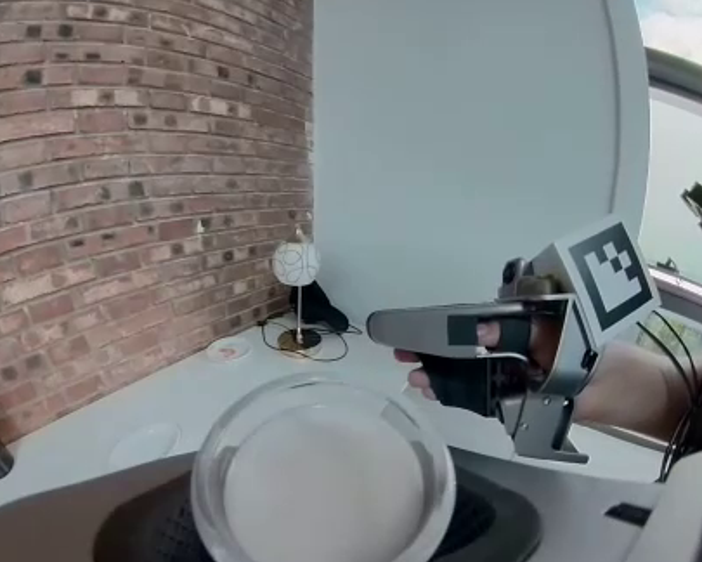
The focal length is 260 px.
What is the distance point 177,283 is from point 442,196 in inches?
34.73

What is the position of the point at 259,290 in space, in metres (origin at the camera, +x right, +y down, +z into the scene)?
(-0.345, 0.031, 0.946)

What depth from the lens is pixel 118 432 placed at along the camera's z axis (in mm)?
399

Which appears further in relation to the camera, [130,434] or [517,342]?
[130,434]

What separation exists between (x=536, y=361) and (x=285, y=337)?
0.790 meters

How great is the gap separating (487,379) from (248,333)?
86.6 centimetres

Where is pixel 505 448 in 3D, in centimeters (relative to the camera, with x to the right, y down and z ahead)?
(35.7, 35.8, 47.5)

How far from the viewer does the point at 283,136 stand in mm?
905

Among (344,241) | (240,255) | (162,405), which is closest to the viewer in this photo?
(162,405)

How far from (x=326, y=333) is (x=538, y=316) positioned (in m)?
0.829

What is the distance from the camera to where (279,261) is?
65.7cm

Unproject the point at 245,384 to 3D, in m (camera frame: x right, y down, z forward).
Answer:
(-0.286, 0.277, 0.635)

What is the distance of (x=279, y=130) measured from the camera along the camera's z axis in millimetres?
885

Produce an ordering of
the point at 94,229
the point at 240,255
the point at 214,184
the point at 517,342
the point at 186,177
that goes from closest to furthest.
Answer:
the point at 517,342
the point at 94,229
the point at 186,177
the point at 214,184
the point at 240,255

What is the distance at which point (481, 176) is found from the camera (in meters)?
0.800

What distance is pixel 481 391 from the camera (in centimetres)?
18.4

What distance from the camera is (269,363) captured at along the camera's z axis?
73.7 cm

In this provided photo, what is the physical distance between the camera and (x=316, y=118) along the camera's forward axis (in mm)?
1013

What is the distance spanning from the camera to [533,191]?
0.736 metres

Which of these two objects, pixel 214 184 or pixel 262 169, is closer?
pixel 214 184

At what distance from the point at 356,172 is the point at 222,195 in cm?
50.4

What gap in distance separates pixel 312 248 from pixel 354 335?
397 mm

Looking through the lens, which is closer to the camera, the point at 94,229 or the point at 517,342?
the point at 517,342
